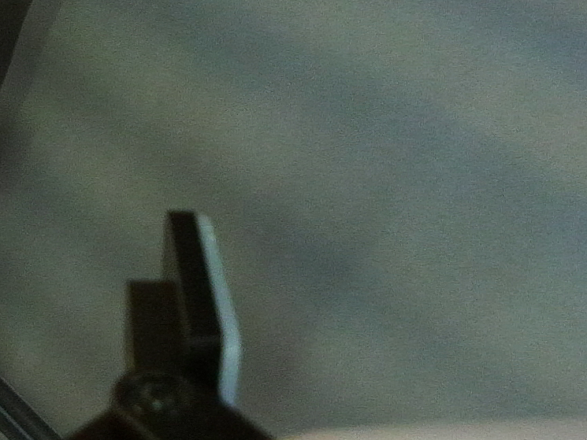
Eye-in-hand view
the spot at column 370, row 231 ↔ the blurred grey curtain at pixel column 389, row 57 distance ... 12 centimetres
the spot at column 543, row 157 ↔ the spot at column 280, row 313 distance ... 20 centimetres
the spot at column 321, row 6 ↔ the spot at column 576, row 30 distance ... 16 centimetres
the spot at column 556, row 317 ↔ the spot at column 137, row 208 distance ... 31 centimetres
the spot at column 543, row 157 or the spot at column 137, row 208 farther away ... the spot at column 137, row 208
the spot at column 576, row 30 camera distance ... 54 centimetres
